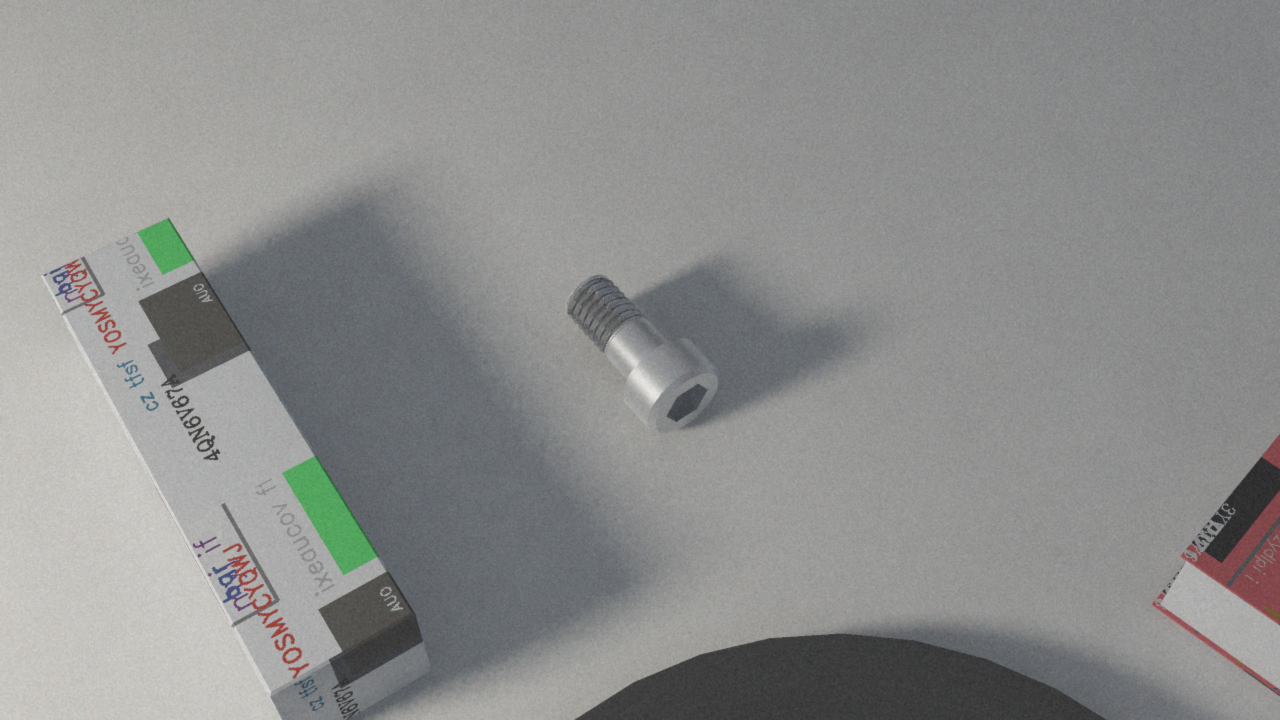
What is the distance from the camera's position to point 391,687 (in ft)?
1.583

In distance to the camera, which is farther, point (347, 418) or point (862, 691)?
point (347, 418)

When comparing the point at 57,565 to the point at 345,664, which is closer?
the point at 345,664

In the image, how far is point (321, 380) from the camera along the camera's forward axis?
1.817 ft

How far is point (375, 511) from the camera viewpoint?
1.717 feet

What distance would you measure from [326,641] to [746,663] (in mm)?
126

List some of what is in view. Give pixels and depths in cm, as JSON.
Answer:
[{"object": "box", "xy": [240, 480], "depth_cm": 48.2}]

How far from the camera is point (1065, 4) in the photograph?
661mm

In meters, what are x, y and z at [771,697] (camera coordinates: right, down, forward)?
(0.040, 0.102, 0.472)

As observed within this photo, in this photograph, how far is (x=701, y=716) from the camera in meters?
0.468

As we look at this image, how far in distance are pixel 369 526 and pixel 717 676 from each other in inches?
5.08

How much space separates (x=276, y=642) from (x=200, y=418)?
0.084 m

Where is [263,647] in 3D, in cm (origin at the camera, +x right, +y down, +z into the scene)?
(-10.8, 8.3, 45.0)

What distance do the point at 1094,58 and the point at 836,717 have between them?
12.43 inches

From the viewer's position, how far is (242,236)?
1.940ft

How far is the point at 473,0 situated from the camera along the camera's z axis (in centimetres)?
66.4

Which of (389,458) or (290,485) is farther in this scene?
(389,458)

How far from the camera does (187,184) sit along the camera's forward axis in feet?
1.990
